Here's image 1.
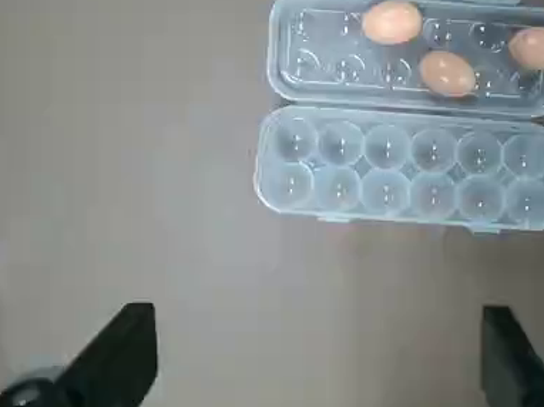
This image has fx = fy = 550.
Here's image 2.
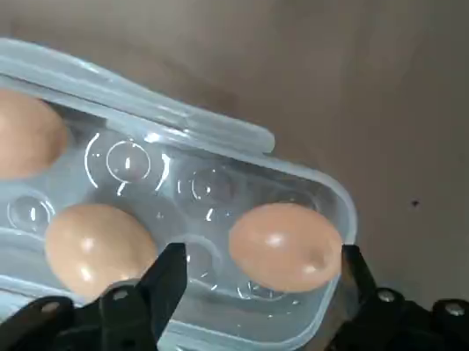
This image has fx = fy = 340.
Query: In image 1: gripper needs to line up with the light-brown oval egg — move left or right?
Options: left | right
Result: right
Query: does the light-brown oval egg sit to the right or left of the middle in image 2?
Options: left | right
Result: left
